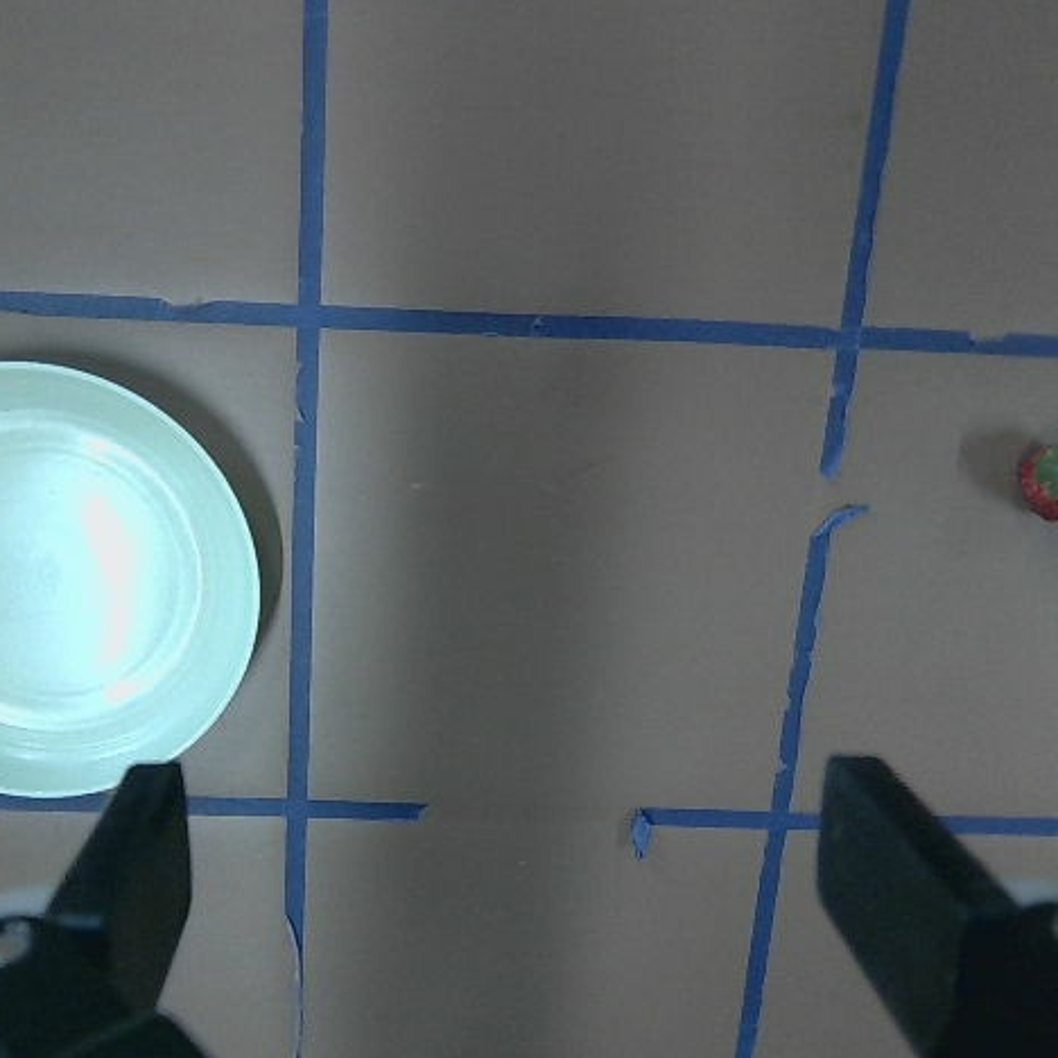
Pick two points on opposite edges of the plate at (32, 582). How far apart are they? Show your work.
True size ≈ 19.8 cm
Edge pixels: (30, 362), (30, 794)
Size in the image = 794 − 362 = 432 px
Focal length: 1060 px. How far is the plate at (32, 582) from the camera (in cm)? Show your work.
Distance = focal length × true size / size in the image = 1060 × 19.8 / 432 = 48.6 cm
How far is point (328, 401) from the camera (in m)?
0.466
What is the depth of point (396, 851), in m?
0.523
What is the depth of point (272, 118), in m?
0.436
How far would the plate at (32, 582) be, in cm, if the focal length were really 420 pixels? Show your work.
Distance = focal length × true size / size in the image = 420 × 19.8 / 432 = 19.2 cm
